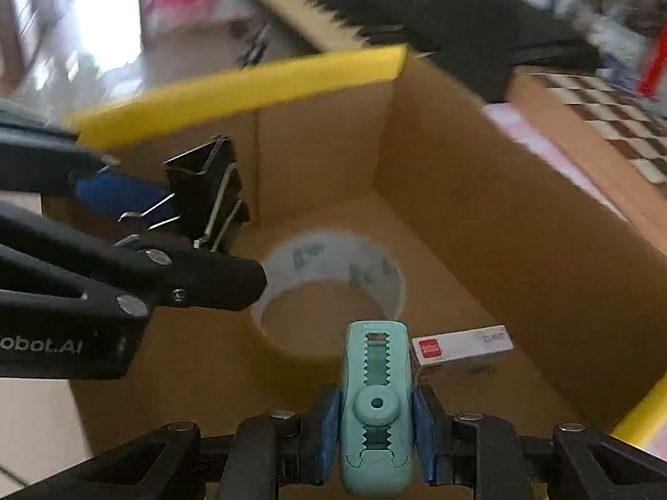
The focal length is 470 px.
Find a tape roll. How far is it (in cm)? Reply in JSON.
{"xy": [329, 279], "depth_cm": 27.5}
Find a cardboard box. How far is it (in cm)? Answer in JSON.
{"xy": [371, 144], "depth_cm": 29.7}
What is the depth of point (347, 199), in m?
0.32
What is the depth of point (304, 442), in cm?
9.6
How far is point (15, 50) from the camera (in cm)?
163.3
